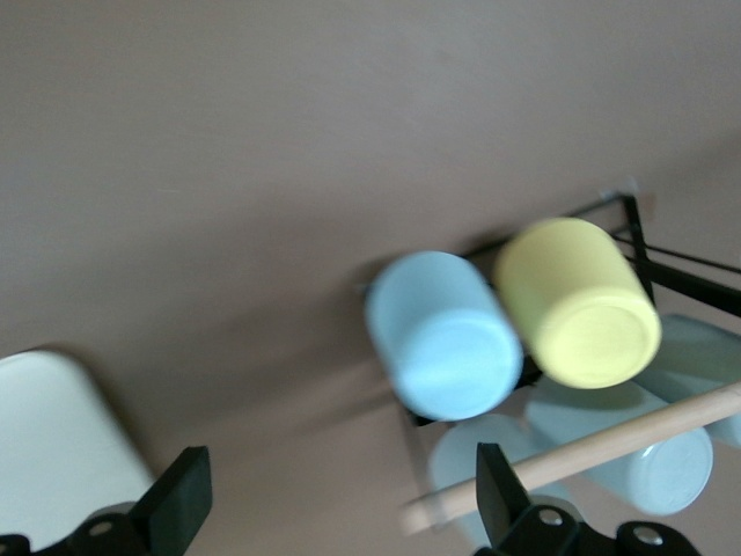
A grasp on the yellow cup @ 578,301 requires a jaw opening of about 2.5 inches.
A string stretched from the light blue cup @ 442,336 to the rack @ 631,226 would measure 9.5 inches.
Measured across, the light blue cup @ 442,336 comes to 2.8 inches.
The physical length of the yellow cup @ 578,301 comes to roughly 3.8 inches.
